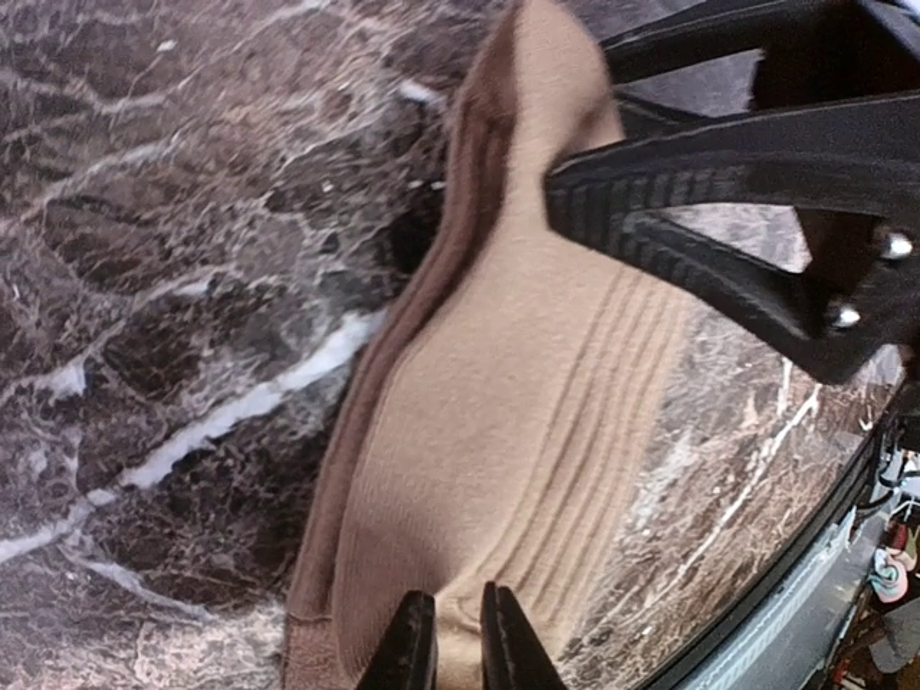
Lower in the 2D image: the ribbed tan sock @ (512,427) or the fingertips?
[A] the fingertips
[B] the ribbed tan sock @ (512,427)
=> [A] the fingertips
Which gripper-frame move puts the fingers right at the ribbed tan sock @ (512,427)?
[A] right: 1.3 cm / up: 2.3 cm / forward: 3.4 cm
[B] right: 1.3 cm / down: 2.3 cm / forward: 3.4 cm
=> [A] right: 1.3 cm / up: 2.3 cm / forward: 3.4 cm
